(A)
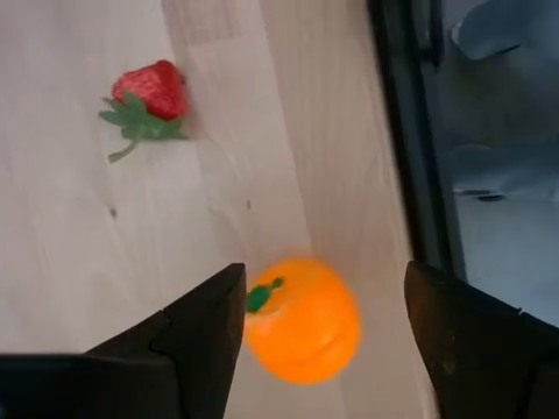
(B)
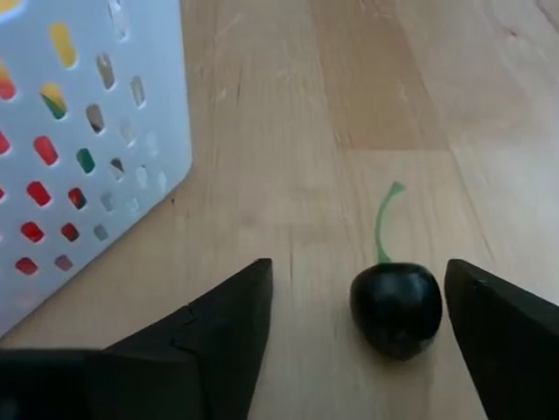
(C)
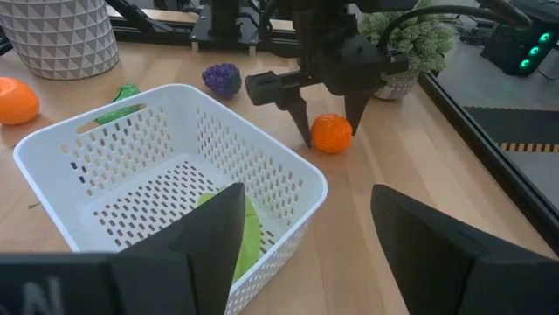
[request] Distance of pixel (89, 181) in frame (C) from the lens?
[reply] About 26.2 cm from the camera.
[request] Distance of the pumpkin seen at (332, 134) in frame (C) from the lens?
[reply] 34.2 cm, roughly.
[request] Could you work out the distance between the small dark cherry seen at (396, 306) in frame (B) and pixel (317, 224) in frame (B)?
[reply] I'd say 3.2 cm.
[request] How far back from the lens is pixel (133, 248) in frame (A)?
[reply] Its depth is about 19.0 cm.
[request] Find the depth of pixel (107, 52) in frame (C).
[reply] 44.2 cm, roughly.
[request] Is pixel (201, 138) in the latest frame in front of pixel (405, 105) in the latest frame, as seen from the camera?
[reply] Yes.
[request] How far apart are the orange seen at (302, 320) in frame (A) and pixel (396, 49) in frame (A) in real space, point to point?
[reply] Just about 13.3 cm.
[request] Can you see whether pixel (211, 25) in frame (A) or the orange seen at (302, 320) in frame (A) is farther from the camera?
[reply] I'd go with pixel (211, 25) in frame (A).
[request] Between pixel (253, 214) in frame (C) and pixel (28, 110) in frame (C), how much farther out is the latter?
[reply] 9.5 cm farther.
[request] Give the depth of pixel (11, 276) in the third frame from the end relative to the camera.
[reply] Around 19.0 cm.
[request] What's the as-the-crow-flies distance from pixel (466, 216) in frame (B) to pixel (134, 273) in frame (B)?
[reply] I'd say 9.4 cm.
